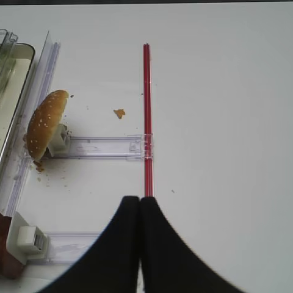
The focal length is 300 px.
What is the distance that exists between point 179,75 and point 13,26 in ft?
1.117

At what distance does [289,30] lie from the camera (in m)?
0.561

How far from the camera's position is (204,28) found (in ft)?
1.858

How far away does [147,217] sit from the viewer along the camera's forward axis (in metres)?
0.098

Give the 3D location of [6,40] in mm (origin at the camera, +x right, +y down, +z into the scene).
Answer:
(-230, -174, 483)

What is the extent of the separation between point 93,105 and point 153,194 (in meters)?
0.174

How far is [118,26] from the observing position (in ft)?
1.875

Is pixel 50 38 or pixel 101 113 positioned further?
pixel 50 38

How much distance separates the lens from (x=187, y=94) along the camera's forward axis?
46.7cm

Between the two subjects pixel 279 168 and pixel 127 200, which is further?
pixel 279 168

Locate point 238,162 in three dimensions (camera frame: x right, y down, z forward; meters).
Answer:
(0.121, 0.020, 0.396)

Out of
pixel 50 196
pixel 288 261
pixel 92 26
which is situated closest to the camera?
pixel 288 261

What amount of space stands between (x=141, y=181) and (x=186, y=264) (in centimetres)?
30.7

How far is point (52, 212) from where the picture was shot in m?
0.355

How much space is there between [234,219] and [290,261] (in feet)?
0.224

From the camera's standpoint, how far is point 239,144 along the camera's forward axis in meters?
0.412

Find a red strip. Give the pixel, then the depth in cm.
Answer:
[147,116], 44.0 cm

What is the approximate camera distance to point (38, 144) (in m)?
0.338
